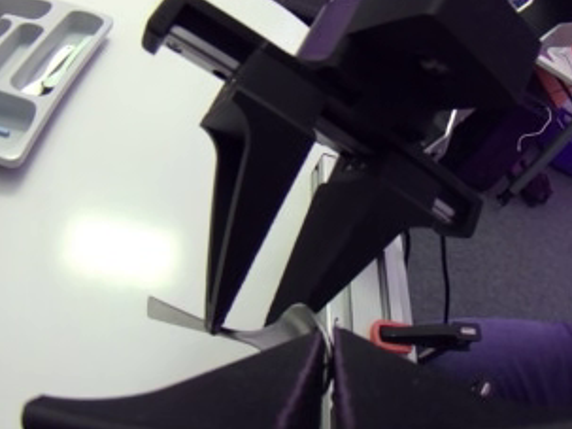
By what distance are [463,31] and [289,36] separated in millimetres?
645

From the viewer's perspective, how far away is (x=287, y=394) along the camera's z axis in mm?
60

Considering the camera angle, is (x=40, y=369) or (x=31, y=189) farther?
(x=31, y=189)

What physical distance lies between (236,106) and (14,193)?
1.158 feet

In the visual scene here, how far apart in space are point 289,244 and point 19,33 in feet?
1.48

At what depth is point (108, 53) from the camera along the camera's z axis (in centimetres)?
52.3

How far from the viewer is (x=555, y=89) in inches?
58.84

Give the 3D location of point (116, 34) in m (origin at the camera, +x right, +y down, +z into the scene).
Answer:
(-0.253, -0.260, 0.553)

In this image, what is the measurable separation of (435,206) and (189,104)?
15.80 inches

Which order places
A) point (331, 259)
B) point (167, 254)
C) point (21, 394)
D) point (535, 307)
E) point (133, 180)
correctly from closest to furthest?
point (331, 259) → point (21, 394) → point (167, 254) → point (133, 180) → point (535, 307)

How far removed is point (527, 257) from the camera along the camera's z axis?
166.2 cm

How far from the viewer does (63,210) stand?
1.236 ft

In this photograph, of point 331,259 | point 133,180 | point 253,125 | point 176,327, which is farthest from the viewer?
point 133,180

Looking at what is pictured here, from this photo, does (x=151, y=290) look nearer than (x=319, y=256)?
No

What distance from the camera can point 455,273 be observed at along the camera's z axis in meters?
1.46

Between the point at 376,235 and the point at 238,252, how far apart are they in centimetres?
5.5

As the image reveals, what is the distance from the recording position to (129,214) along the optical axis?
400 mm

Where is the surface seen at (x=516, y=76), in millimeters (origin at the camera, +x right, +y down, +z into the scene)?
(66, -41, 107)

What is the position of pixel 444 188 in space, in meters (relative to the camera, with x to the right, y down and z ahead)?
(0.069, -0.012, 0.178)

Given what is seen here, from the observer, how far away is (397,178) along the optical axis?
0.525ft

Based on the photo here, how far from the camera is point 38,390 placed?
0.915 feet

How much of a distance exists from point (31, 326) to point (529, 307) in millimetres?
1700

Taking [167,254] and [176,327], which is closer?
[176,327]
